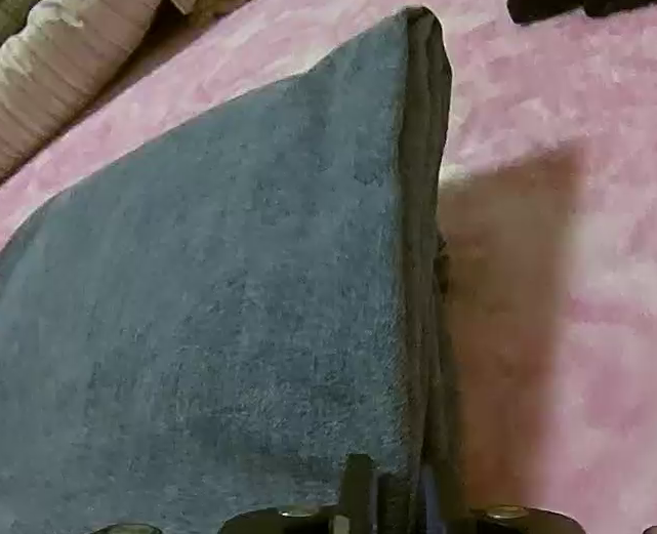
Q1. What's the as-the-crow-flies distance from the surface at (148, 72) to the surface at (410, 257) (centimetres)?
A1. 67

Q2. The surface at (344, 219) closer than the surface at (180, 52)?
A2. yep

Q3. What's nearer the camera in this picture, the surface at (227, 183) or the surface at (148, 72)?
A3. surface at (227, 183)

